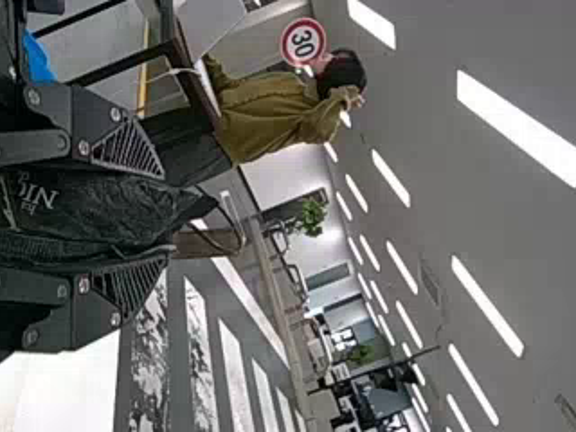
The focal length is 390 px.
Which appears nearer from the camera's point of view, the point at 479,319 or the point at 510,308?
the point at 510,308

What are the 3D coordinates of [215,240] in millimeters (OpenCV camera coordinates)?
(-397, 132, 2127)

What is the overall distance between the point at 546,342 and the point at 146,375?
331.1 centimetres

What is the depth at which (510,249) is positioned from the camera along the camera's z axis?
341.3cm

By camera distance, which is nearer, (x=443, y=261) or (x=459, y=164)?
(x=459, y=164)

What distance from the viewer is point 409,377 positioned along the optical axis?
6491 millimetres

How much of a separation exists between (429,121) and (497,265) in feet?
5.184

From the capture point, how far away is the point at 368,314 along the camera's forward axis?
800.6 cm

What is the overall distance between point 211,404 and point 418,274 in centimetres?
443.2

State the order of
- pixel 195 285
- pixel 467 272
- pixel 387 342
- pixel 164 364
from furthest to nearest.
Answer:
pixel 387 342 > pixel 467 272 > pixel 195 285 > pixel 164 364

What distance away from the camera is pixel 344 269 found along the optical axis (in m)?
8.038

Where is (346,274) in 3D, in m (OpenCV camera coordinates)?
(1.194, 1.198, 8.022)

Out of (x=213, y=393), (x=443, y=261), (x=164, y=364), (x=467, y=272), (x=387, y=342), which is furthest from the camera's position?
(x=387, y=342)

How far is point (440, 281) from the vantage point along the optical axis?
219.41 inches

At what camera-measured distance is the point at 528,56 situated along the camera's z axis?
93.29 inches

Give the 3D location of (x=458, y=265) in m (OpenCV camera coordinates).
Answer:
(2.005, 0.585, 4.607)

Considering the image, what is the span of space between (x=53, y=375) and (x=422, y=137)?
4380 mm

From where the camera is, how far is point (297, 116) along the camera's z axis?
5.543ft

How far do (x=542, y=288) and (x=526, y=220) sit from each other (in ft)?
2.006

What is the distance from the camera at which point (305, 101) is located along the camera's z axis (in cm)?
174.7

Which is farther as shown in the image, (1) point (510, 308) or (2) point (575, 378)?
(1) point (510, 308)

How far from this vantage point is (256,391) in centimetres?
414.1

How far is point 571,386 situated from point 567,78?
2635 millimetres
